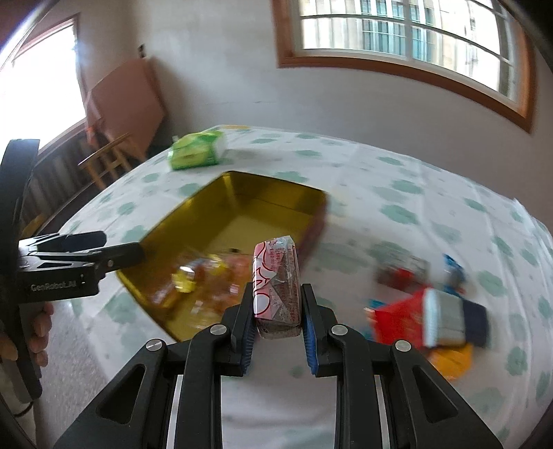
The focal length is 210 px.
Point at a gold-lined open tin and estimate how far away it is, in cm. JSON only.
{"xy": [277, 185], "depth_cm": 30.5}
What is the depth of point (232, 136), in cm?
62.0
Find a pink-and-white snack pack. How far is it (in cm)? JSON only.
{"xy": [277, 287], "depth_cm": 10.2}
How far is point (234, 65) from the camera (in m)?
1.151
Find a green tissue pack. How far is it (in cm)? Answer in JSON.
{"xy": [195, 150], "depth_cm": 45.1}
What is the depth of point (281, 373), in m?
0.164
